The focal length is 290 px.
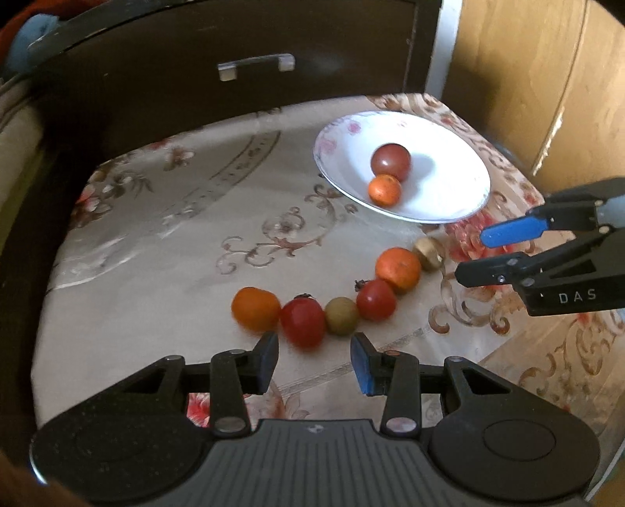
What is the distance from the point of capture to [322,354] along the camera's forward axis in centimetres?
19.6

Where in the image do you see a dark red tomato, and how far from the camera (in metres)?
(391, 162), 0.253 metres

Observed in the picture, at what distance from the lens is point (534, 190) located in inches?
11.60

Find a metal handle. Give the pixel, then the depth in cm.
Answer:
(286, 63), 28.6 cm

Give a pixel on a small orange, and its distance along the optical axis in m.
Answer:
[385,190], 0.244 m

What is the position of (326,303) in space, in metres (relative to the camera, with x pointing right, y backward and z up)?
(0.009, -0.217, -0.025)

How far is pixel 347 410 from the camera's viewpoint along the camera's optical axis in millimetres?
175

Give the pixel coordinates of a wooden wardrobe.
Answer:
(547, 78)

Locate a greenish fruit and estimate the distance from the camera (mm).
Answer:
(343, 316), 194 mm

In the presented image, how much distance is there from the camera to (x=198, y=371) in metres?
0.09

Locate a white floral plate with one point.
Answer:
(449, 211)

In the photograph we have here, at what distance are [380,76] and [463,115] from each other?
637mm

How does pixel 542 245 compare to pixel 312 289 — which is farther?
pixel 542 245

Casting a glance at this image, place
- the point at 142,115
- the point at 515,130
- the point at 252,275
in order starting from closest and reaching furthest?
the point at 252,275 → the point at 142,115 → the point at 515,130

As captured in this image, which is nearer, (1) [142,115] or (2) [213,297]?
(2) [213,297]

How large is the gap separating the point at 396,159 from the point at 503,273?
152 millimetres

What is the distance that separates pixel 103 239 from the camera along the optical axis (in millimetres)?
241

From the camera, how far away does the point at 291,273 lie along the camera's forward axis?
23.1 cm

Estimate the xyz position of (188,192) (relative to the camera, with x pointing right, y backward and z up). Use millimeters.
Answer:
(-133, -280, 82)

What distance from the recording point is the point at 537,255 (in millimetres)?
125

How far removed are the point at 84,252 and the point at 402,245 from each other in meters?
0.31

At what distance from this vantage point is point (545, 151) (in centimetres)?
54.4

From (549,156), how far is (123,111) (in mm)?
910
